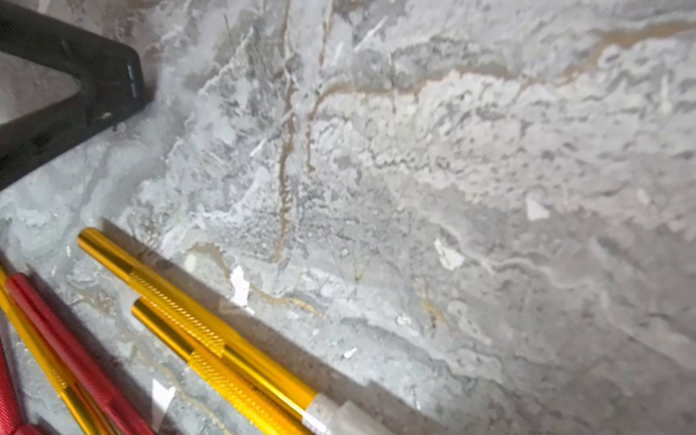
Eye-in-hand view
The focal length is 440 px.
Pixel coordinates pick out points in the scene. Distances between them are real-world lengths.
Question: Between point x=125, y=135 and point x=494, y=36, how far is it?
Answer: 113 mm

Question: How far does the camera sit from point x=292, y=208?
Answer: 115 mm

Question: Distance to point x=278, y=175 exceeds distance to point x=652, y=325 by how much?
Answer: 40 mm

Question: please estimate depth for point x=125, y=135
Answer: 144 mm

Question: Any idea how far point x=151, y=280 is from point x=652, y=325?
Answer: 130 mm

